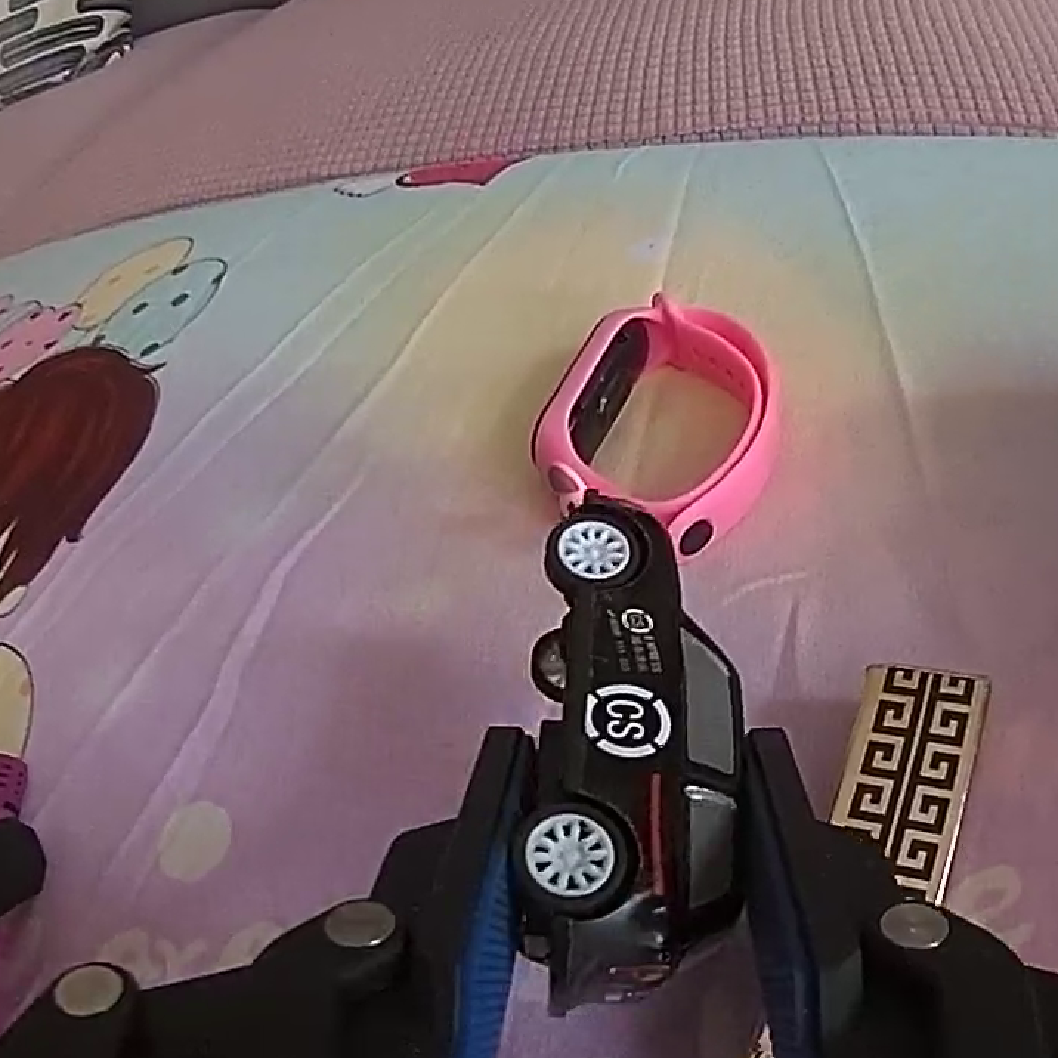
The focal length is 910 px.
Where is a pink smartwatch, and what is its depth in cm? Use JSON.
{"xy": [701, 343], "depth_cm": 20.5}
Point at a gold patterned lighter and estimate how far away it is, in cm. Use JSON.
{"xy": [915, 723], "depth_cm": 13.4}
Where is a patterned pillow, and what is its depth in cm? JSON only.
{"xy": [36, 15], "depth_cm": 77.1}
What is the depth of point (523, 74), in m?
0.393
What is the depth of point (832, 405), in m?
0.199
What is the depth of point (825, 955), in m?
0.074
